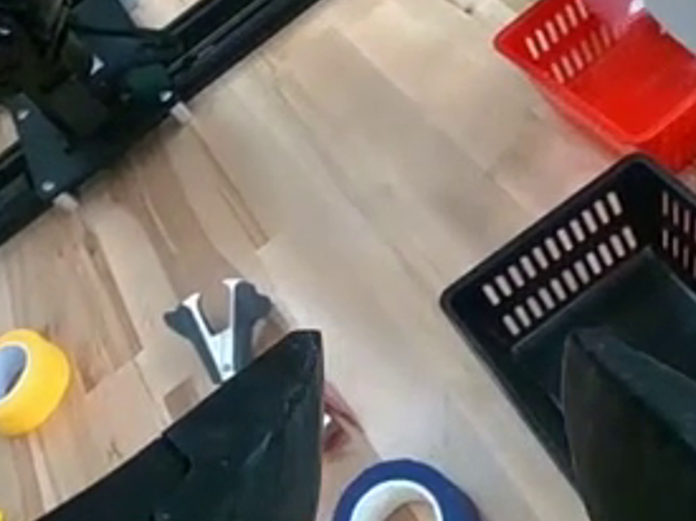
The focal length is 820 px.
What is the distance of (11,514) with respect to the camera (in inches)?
18.78

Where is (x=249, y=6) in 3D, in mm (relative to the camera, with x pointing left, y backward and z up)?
(75, -625, 196)

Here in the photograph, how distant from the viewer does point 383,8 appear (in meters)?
0.571

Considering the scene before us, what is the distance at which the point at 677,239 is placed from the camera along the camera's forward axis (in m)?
0.351

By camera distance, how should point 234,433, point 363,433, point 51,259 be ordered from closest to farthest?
point 234,433 < point 363,433 < point 51,259

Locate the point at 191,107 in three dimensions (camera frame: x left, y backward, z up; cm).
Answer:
(11.5, -60.6, 11.3)

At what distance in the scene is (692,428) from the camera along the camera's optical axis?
0.075 meters

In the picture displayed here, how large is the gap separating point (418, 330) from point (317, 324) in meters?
0.061

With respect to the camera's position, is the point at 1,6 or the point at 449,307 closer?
the point at 449,307

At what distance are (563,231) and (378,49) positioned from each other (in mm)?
243

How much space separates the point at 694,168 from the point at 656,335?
0.276ft

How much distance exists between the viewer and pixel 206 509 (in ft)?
0.208

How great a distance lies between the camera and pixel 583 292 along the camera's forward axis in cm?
37.8

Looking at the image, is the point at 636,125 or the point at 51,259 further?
the point at 51,259

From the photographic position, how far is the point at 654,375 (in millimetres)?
89

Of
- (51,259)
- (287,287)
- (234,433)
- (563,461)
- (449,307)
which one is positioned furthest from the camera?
(51,259)

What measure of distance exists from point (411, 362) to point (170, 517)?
35.5 cm

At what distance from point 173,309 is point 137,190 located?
4.64 inches

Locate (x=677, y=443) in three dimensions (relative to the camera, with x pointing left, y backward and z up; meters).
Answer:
(-0.030, -0.074, -0.017)

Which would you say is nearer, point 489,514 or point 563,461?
point 563,461

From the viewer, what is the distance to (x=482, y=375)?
0.391m

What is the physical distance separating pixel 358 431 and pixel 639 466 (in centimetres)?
32.9

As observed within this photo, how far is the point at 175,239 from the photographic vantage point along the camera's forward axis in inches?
21.19
